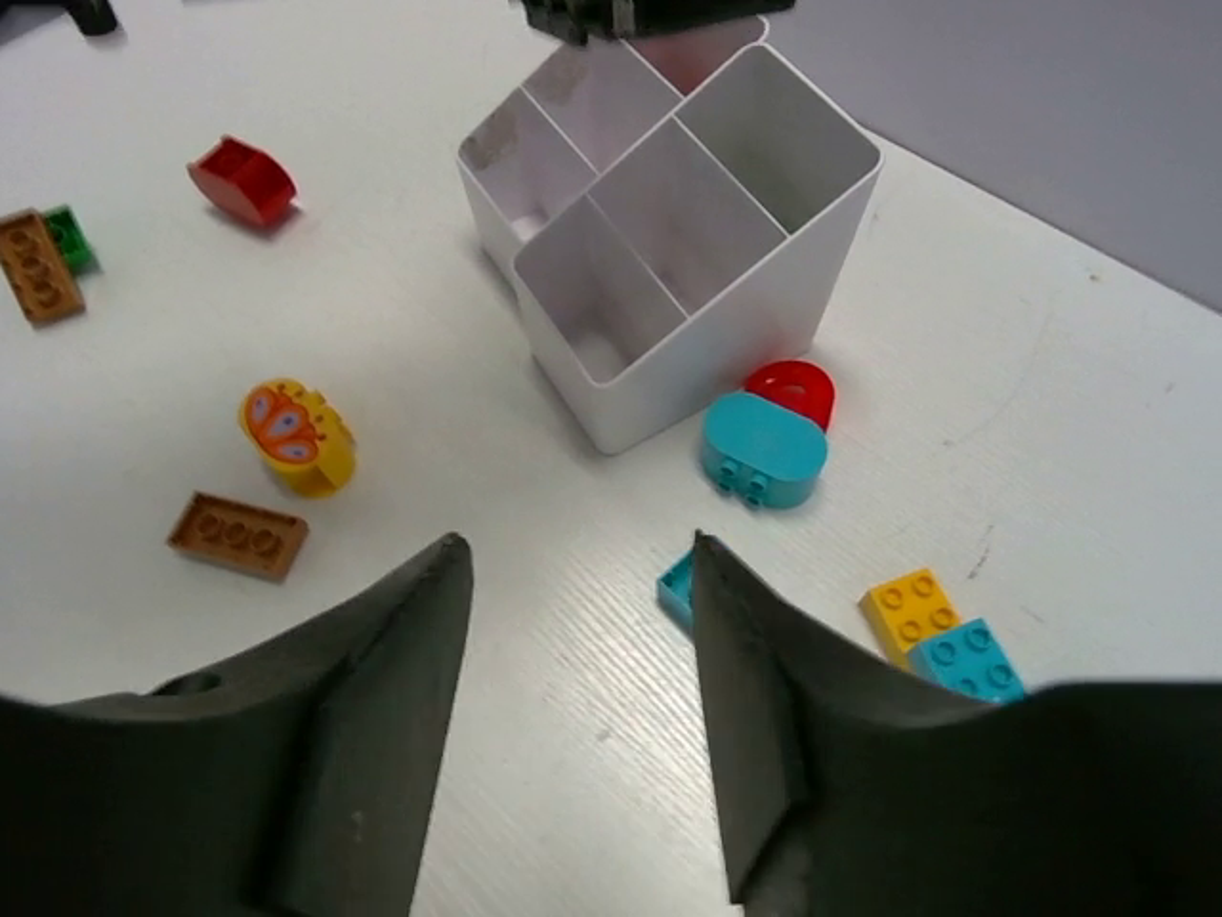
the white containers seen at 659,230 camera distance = 415 mm
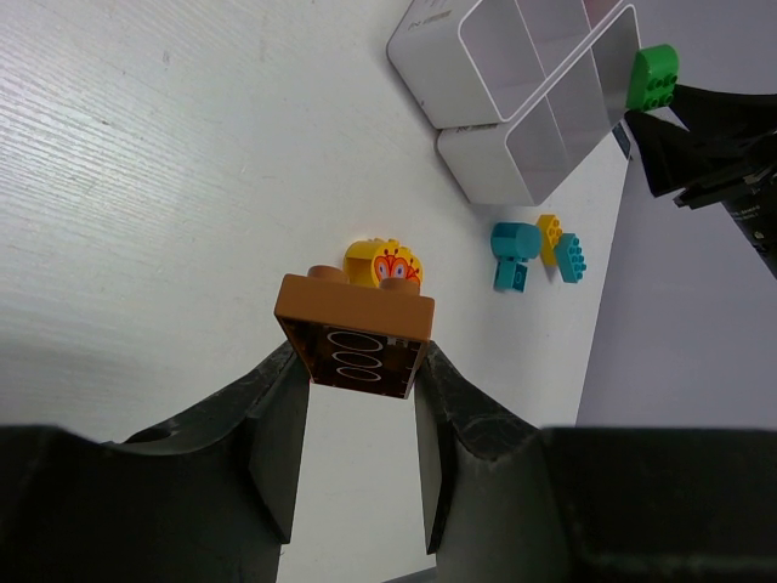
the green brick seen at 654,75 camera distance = 392 mm
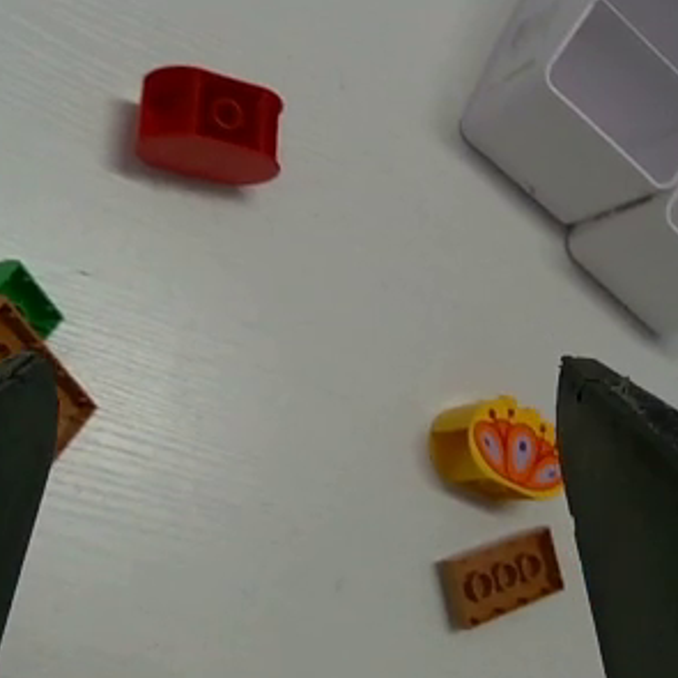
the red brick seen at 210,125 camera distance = 368 mm
